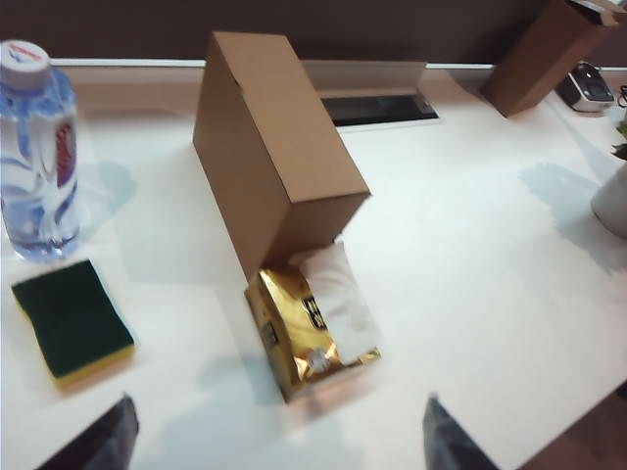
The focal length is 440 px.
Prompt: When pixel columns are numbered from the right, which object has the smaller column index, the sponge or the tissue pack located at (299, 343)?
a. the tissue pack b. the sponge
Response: a. the tissue pack

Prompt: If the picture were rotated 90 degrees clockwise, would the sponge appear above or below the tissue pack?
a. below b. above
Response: b. above

